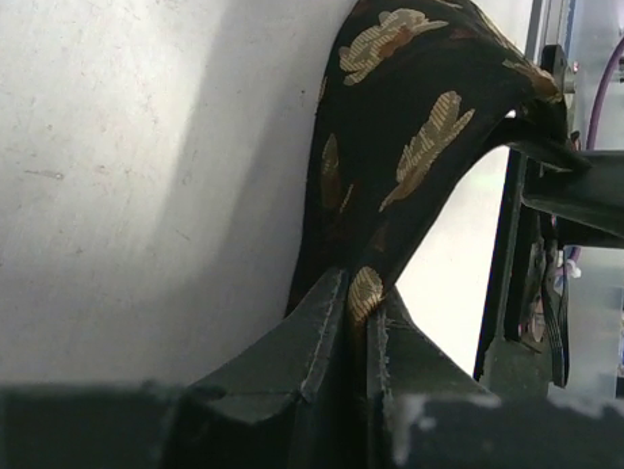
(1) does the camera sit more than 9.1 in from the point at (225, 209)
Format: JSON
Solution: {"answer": false}
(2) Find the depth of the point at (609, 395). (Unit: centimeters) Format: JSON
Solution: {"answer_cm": 68.9}
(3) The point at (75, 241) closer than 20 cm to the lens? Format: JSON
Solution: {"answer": true}
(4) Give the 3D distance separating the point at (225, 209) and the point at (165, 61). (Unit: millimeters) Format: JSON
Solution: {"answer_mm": 37}
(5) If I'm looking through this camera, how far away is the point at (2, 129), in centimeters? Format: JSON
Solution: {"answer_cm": 10.3}
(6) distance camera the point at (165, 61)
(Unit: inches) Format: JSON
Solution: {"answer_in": 5.1}
